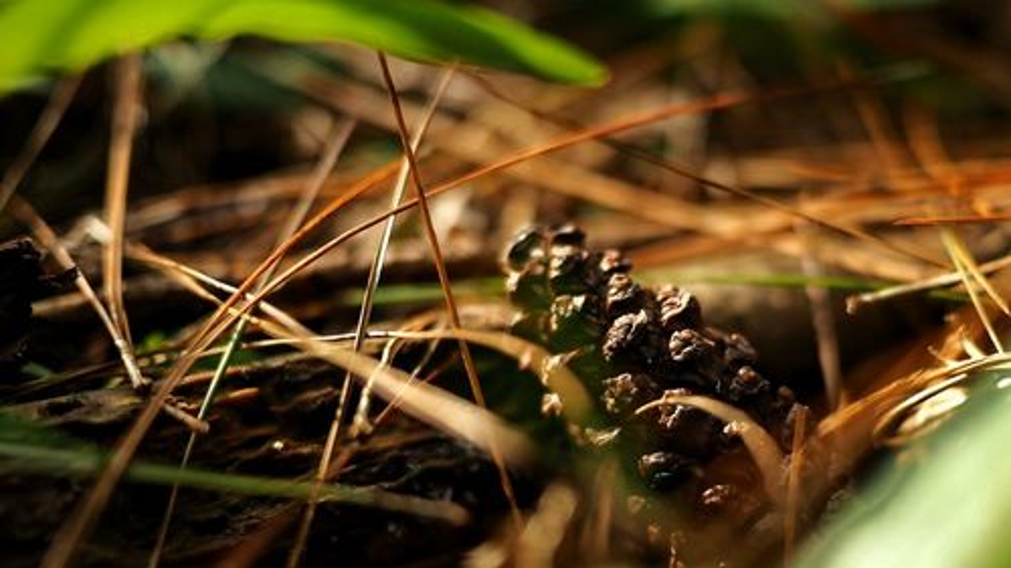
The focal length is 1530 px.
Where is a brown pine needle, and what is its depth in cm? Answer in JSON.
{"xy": [356, 344], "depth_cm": 25.6}
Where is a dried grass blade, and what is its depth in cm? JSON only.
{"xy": [445, 279], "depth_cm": 26.1}
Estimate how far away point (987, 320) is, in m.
0.257
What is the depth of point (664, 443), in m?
0.241
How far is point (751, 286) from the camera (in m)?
0.291
